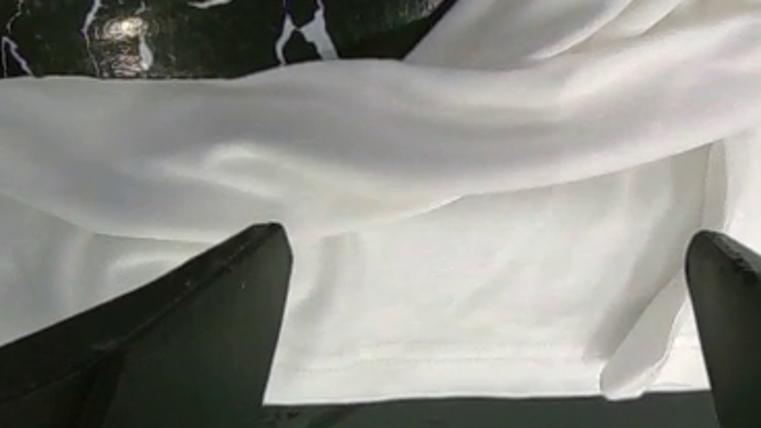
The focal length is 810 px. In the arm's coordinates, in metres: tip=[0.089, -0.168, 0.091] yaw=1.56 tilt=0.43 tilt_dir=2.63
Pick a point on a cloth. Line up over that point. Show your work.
Cloth: at (745, 29)
Going straight down, the gripper lands at: (436, 114)
Offset right in the image ≈ 0.080 m
Offset up in the image ≈ 0.019 m
Image right, in the arm's axes = (cos(yaw), sin(yaw)) = (cos(1.56), sin(1.56)) = (0.011, 1.000)
Image up, in the arm's axes = (-sin(yaw), cos(yaw)) = (-1.000, 0.011)
Move = offset right × image right + offset up × image up = 0.080 × (0.011, 1.000) + 0.019 × (-1.000, 0.011) = (-0.018, 0.080) m
Goal = tip + move = (0.089, -0.168) + (-0.018, 0.080) = (0.071, -0.088) m
Length of the move = √((-0.018)² + 0.080²) = 0.082 m
Lined up before the move (within 0.02 m)? 0.082 ≥ 0.02, so no
